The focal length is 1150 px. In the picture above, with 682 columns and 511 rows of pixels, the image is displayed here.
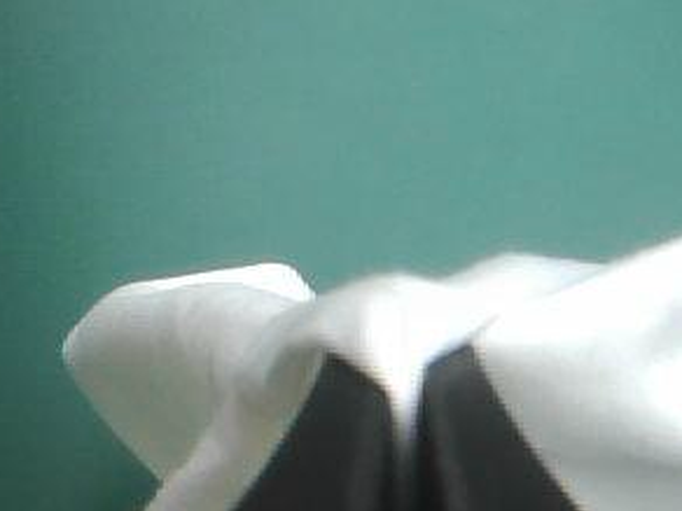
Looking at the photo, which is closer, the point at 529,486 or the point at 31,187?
the point at 529,486

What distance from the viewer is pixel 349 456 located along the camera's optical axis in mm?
94

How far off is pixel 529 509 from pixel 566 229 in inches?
16.53

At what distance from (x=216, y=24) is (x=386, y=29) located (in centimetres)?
8.0

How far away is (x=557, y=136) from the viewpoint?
520mm

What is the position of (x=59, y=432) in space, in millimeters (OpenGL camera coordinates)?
(-100, -63, -433)

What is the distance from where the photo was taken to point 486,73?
1.749 ft

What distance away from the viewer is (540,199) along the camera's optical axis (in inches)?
19.78

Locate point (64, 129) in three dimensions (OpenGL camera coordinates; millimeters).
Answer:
(-117, 54, -495)

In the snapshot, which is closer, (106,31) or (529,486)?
(529,486)

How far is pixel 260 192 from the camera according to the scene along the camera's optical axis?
0.490 m

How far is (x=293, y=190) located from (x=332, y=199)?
17mm

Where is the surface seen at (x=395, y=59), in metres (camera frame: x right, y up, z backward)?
(0.025, 0.091, -0.531)

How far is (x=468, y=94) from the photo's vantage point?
52.6 cm

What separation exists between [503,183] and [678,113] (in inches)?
3.87

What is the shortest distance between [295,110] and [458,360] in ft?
1.336

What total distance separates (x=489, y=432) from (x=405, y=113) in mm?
428

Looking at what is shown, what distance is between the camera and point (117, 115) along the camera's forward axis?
0.501m

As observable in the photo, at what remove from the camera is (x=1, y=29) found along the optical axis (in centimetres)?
51.6

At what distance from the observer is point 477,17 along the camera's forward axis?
0.549 meters
